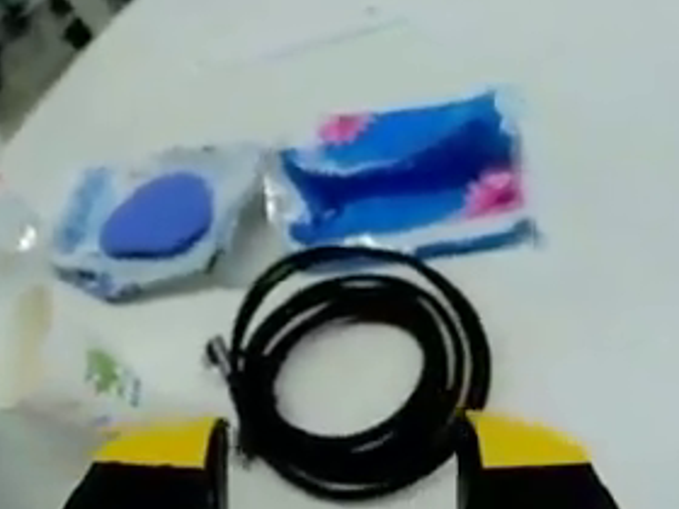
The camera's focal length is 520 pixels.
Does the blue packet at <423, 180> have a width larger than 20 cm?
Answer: No
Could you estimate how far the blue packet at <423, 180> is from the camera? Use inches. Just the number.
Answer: 10.3
